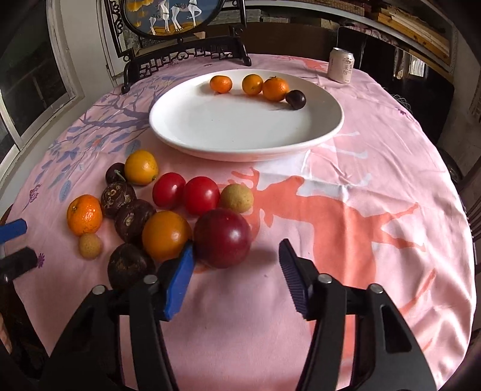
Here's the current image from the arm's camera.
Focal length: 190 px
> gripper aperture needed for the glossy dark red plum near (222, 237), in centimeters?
3.7 cm.
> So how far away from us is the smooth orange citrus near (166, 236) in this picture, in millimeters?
109 mm.
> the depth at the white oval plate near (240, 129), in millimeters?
212 mm.
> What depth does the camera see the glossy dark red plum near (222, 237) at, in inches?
4.1 in.
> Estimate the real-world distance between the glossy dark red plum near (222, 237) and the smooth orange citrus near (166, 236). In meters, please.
0.037 m.
